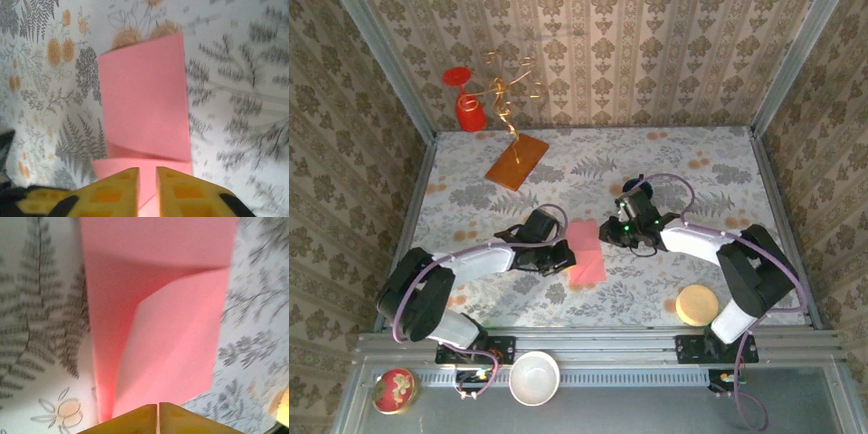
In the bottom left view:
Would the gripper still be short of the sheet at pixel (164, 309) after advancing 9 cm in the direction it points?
no
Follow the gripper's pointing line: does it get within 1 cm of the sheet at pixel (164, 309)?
no
